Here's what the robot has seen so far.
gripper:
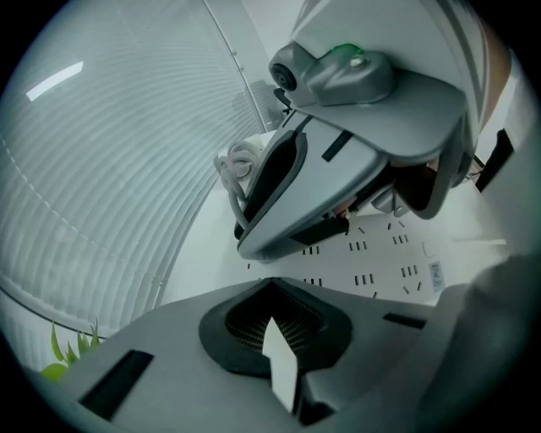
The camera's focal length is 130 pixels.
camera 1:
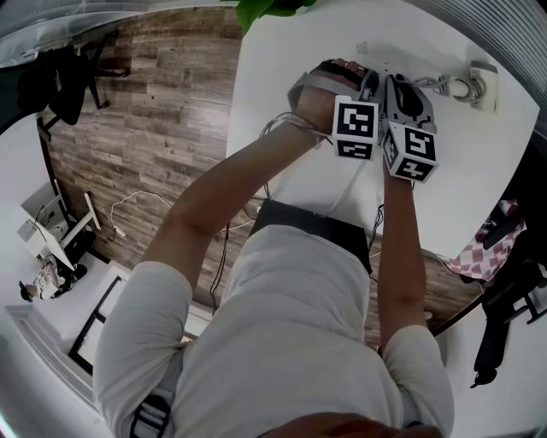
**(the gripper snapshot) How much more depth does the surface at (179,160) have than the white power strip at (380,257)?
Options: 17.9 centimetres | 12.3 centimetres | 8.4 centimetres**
17.9 centimetres

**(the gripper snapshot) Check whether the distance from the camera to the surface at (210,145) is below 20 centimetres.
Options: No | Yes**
No

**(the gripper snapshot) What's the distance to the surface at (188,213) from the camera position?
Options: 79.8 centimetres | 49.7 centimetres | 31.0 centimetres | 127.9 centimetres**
31.0 centimetres

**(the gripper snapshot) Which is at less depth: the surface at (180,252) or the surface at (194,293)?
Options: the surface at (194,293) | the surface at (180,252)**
the surface at (194,293)

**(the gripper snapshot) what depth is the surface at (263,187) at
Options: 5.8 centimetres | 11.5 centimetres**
11.5 centimetres

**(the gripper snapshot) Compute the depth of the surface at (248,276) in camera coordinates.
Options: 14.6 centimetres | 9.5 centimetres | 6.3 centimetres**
14.6 centimetres

